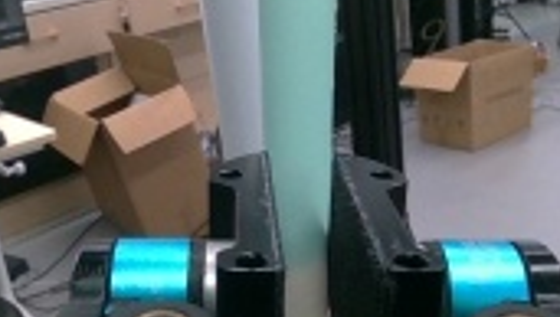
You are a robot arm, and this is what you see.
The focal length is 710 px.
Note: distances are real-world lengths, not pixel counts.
Distance (point (50,204), point (40,116)): 0.35 metres
sensor-to-mint-green handle distance: 0.10 metres
